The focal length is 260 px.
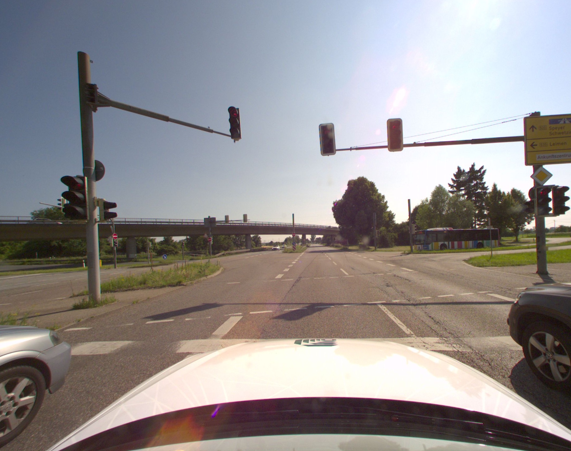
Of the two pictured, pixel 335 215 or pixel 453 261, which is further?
pixel 335 215

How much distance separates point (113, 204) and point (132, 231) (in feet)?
167

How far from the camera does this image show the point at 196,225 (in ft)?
188

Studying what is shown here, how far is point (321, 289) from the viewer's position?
827 cm

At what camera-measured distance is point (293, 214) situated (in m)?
43.1

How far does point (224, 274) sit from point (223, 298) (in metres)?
6.72

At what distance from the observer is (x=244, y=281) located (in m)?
10.7

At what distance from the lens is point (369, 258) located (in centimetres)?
2319

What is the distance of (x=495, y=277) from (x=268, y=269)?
11302mm

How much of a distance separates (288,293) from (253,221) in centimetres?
6197

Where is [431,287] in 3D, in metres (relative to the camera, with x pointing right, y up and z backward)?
(4.69, -1.97, -7.71)

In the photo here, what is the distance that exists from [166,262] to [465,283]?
95.4 feet

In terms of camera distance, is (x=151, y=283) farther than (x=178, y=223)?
No

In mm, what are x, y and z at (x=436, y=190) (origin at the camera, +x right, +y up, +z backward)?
(27703, 6454, -44953)

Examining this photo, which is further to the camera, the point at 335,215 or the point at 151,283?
the point at 335,215

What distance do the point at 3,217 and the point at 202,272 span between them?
43.9m

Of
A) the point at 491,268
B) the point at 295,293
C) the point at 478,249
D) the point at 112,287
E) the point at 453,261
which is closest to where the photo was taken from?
the point at 295,293

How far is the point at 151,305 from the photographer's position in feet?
22.9

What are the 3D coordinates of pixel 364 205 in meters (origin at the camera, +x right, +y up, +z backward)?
(16.10, 4.00, -50.92)

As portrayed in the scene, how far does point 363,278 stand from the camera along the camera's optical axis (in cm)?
1050

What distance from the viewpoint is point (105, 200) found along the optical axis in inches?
301

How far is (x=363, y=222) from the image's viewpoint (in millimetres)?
48536

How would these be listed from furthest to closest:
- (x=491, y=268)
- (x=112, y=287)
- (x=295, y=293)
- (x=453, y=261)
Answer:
(x=453, y=261)
(x=491, y=268)
(x=112, y=287)
(x=295, y=293)
